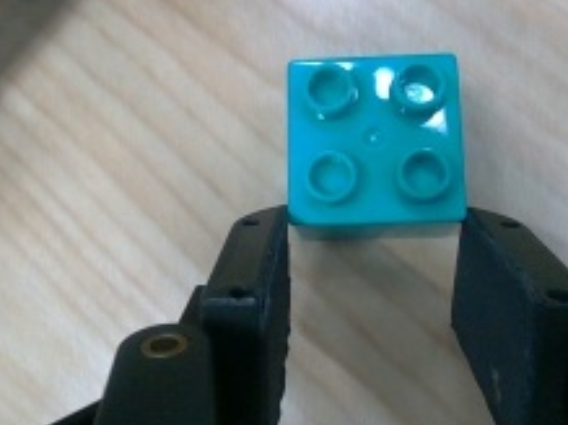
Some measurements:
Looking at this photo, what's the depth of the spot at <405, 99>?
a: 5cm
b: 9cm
b: 9cm
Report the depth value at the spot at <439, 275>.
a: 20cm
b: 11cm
b: 11cm
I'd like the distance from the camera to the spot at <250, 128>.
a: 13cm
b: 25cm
a: 13cm
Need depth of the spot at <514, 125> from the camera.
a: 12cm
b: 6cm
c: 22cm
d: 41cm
a: 12cm
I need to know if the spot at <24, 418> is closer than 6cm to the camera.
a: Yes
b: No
b: No
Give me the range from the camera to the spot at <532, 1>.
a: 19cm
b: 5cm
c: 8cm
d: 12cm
d: 12cm
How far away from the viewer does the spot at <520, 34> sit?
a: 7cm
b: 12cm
b: 12cm
